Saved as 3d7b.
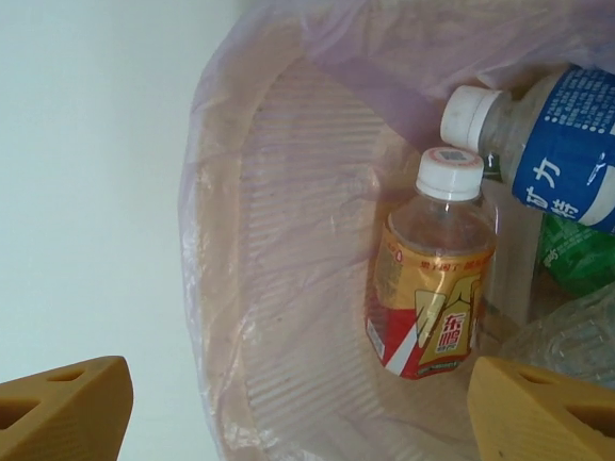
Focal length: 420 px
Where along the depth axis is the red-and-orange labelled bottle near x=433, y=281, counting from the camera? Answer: 21.2 centimetres.
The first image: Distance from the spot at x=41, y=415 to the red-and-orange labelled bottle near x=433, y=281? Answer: Best guess: 18.0 centimetres.
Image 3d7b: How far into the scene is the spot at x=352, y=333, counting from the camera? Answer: I'd estimate 25.2 centimetres.
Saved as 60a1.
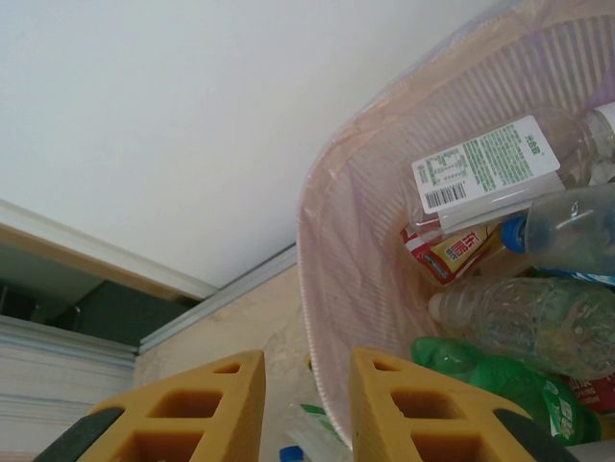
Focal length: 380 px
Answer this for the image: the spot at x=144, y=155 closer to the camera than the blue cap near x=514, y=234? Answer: Nope.
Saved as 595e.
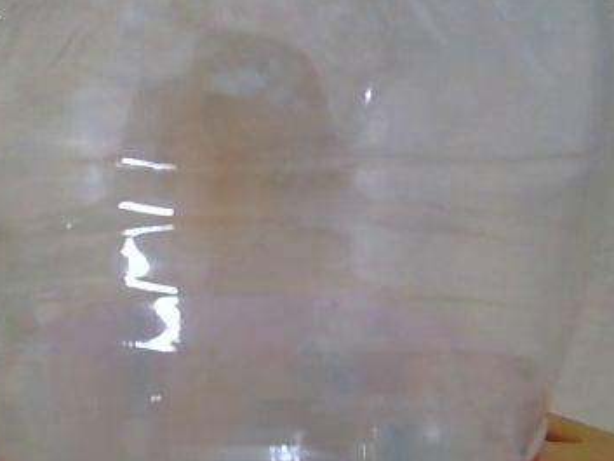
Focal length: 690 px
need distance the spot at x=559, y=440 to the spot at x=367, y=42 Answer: roughly 11.4 centimetres
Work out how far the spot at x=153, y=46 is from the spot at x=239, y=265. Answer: Just about 5.7 centimetres.
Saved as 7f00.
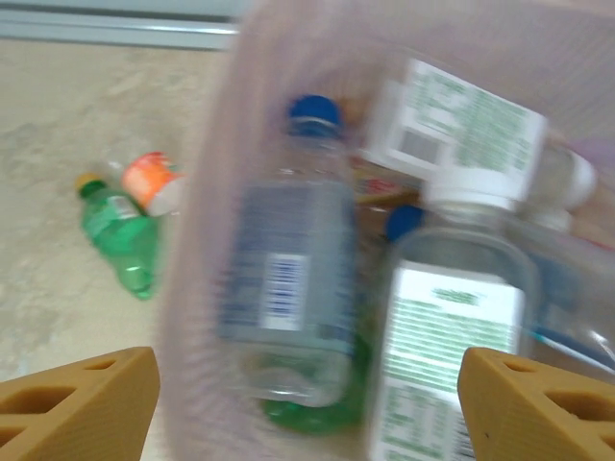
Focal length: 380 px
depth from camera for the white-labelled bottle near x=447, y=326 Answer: Maybe 16.3 centimetres.
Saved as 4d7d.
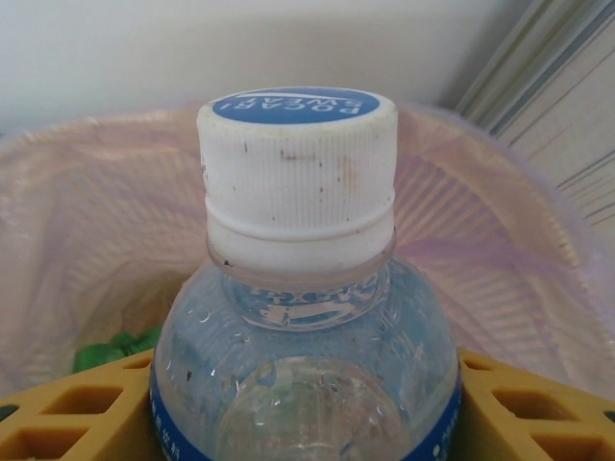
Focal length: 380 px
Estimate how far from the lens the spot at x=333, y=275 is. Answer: Depth: 6.4 centimetres.
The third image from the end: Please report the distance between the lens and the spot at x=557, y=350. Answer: About 18.6 centimetres from the camera.
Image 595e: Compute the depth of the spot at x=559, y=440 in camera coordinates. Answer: The camera is 8.3 centimetres from the spot at x=559, y=440.
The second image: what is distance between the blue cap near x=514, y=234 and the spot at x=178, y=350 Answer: Around 77.9 centimetres, point to point.
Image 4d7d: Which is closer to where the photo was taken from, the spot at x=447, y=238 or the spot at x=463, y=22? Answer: The nearer one is the spot at x=447, y=238.
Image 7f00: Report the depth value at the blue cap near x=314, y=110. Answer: Somewhere near 21.2 centimetres.
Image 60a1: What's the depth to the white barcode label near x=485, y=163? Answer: Looks like 27.7 centimetres.
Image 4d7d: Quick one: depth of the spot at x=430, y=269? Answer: The camera is 22.0 centimetres from the spot at x=430, y=269.
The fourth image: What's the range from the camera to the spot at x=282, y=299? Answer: 15.5 centimetres or so.
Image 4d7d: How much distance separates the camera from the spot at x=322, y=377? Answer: Approximately 6.3 centimetres.
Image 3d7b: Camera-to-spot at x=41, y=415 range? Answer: 6.5 centimetres.
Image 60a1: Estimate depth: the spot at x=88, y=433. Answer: 5.7 centimetres or so.
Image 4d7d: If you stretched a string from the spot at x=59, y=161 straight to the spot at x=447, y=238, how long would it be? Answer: Somewhere around 17.8 centimetres.
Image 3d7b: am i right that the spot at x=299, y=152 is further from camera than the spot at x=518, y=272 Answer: Nope.
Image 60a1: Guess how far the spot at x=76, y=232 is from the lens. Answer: It's about 74.7 centimetres away.
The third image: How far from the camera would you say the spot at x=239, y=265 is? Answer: Approximately 16.6 centimetres.
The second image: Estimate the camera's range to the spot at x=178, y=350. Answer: The depth is 86.0 centimetres.
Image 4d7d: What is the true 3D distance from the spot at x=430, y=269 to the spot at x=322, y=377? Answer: roughly 17.2 centimetres
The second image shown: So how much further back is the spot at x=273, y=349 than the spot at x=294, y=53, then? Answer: By about 15.9 centimetres.
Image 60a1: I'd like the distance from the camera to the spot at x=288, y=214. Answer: 76.5 centimetres.
